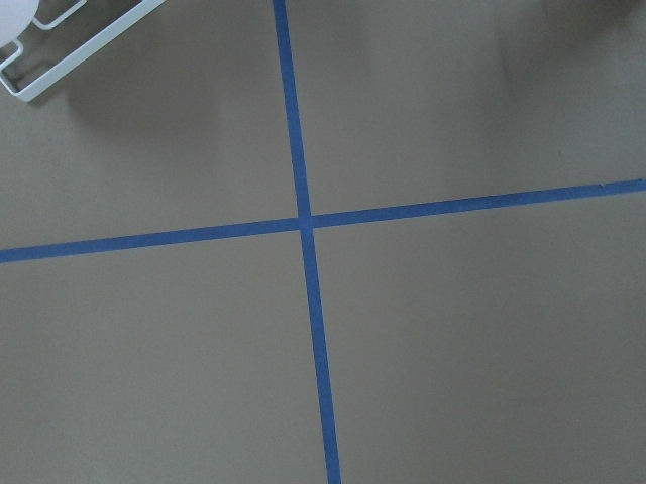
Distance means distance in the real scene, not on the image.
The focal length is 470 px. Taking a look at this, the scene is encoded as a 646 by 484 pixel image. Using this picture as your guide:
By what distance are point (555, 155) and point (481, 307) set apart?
0.132 m

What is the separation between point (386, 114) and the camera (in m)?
0.366

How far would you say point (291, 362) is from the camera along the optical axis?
0.353 m

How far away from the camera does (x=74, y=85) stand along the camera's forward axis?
36.2 centimetres

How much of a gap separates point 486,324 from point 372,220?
11.7 centimetres

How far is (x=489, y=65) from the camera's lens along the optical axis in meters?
0.370

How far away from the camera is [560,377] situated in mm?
356

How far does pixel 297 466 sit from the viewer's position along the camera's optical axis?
348 mm

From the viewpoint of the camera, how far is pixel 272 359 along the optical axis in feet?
1.157

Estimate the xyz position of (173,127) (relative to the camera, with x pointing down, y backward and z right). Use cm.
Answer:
(-9.0, -36.2, -11.6)

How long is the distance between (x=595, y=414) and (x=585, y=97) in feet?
0.809

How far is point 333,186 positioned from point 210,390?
18.0cm

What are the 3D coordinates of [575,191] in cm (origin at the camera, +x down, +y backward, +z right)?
(-4.2, -36.5, 19.6)

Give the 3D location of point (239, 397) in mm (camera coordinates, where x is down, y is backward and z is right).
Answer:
(114, -350, -62)

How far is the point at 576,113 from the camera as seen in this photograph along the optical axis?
369 mm

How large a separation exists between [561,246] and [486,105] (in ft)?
0.408

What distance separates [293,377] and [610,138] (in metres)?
0.309

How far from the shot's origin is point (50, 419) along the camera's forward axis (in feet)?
1.138
